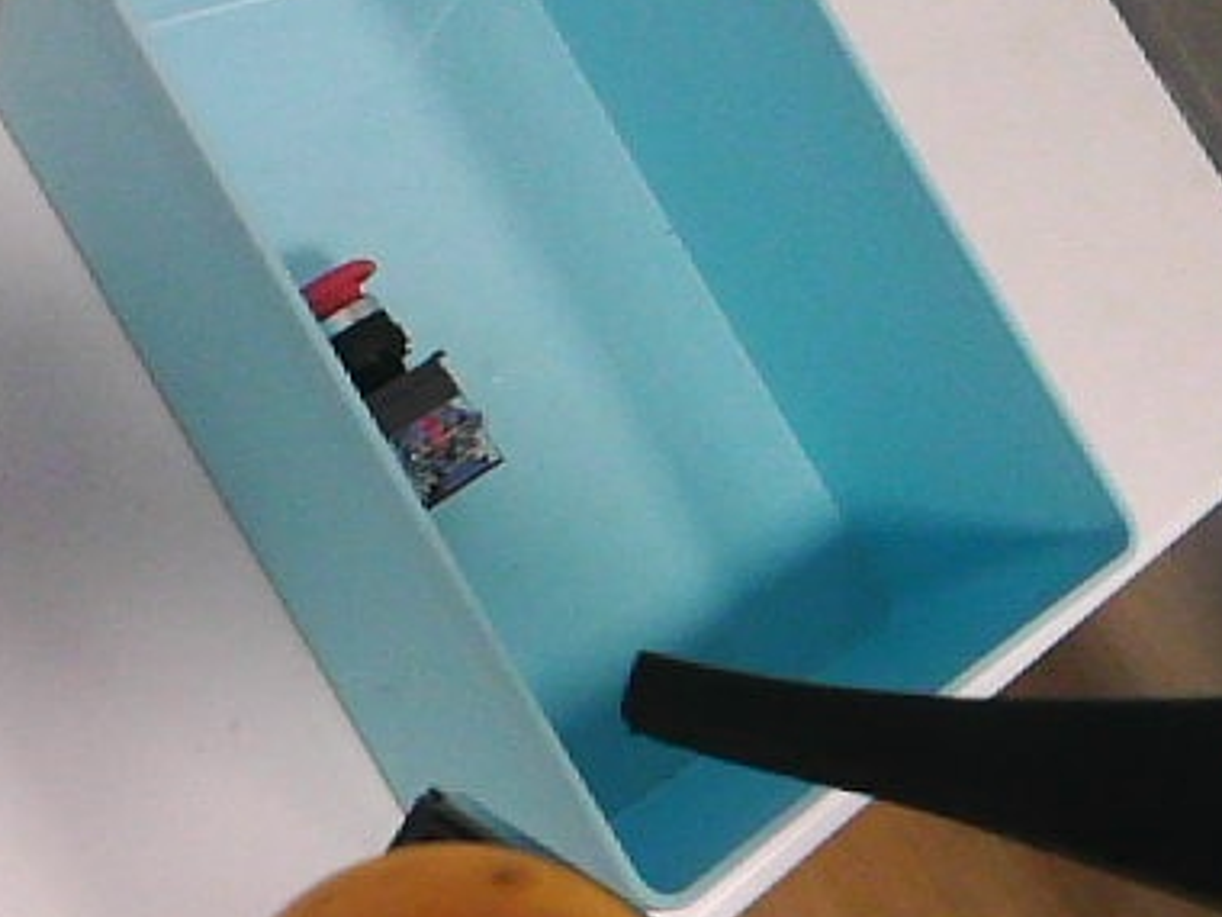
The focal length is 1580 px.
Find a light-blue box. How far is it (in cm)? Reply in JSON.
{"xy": [602, 136], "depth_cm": 57.1}
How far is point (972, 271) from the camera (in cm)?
50.4
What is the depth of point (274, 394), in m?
0.42
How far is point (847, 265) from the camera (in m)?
0.54
